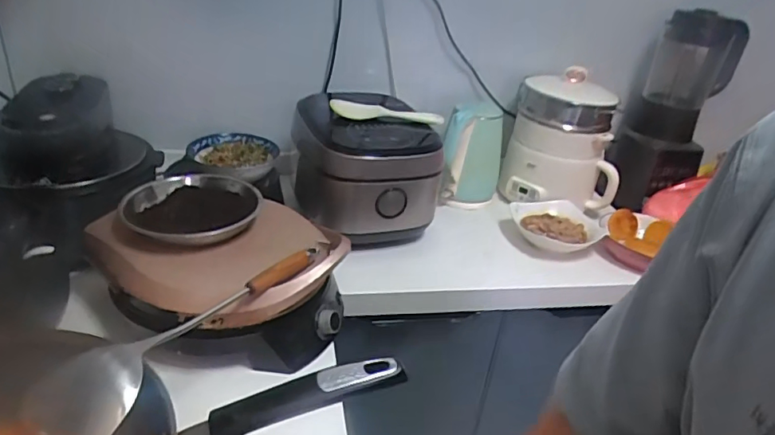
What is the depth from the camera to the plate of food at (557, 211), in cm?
109.5
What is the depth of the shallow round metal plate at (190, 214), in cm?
75.0
